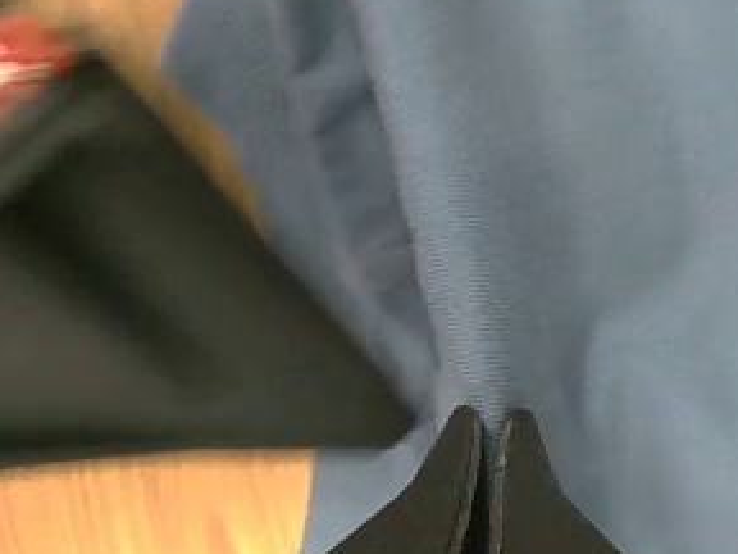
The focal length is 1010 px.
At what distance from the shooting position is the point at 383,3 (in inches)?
8.16

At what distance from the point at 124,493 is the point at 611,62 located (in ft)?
0.521

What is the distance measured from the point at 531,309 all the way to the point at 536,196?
0.023 meters

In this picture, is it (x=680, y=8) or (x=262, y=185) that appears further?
(x=262, y=185)

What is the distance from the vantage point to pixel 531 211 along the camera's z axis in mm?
201

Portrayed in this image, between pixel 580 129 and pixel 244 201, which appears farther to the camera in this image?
pixel 244 201

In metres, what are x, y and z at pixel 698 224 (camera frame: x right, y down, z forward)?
(0.068, -0.011, 0.200)

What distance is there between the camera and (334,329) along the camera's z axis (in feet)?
0.554

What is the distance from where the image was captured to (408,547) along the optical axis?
92mm

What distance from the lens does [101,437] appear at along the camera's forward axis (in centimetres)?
15.5

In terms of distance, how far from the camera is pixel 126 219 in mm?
145

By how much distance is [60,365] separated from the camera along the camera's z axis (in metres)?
0.149

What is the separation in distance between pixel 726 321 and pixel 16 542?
0.189m

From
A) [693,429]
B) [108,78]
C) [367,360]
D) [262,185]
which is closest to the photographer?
[108,78]

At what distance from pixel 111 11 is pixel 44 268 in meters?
0.131

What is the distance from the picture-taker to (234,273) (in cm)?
15.4

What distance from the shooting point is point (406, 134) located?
20.2cm

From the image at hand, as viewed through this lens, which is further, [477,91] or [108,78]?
[477,91]

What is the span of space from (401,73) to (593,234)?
0.051 m

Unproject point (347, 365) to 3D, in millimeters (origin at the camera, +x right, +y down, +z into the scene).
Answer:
(-3, 15, 169)

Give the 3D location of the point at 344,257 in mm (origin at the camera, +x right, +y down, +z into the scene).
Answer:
(-5, -4, 227)

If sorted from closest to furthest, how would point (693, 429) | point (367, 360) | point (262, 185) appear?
1. point (367, 360)
2. point (693, 429)
3. point (262, 185)

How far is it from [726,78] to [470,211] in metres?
0.061
